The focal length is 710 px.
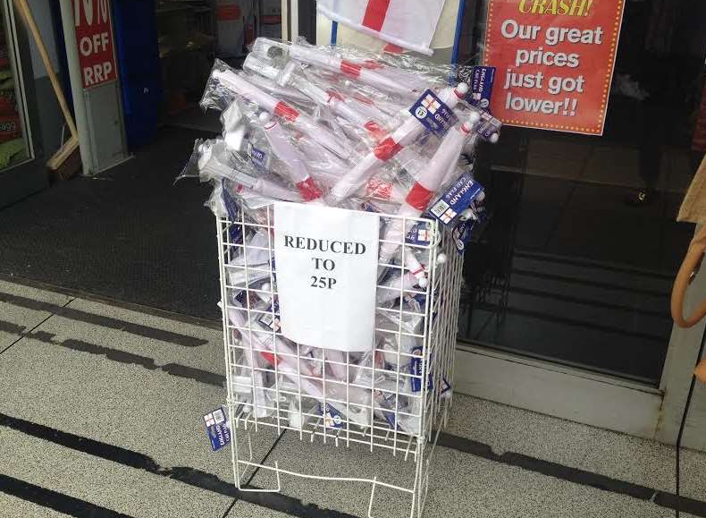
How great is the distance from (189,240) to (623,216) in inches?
105

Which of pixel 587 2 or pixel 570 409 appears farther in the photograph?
pixel 570 409

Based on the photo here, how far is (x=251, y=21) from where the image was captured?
901 cm

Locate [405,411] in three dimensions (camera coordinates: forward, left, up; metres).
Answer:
(2.18, -0.16, -0.47)

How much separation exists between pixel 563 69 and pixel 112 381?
218cm

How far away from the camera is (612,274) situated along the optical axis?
278cm

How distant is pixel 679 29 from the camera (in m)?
2.31

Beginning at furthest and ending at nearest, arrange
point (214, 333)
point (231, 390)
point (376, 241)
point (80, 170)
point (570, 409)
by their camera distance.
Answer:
point (80, 170) → point (214, 333) → point (570, 409) → point (231, 390) → point (376, 241)

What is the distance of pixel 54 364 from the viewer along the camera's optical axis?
123 inches

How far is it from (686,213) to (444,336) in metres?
0.85

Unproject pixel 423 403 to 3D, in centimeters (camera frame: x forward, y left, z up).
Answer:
(208, -20, -42)

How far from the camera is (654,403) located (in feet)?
8.83

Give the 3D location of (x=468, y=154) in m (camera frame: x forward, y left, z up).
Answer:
(2.09, -0.34, 0.31)

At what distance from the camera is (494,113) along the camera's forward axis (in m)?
2.59

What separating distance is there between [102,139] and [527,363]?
152 inches

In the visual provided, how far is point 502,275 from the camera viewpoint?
9.64 ft

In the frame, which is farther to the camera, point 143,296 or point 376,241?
point 143,296

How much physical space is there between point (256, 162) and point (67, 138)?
404 centimetres

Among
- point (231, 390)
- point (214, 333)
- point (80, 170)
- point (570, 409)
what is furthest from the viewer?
point (80, 170)

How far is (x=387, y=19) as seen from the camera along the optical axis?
8.48 ft

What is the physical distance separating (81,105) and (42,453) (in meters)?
3.21

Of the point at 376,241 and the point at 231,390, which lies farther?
the point at 231,390

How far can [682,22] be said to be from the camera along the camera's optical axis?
2.30 m
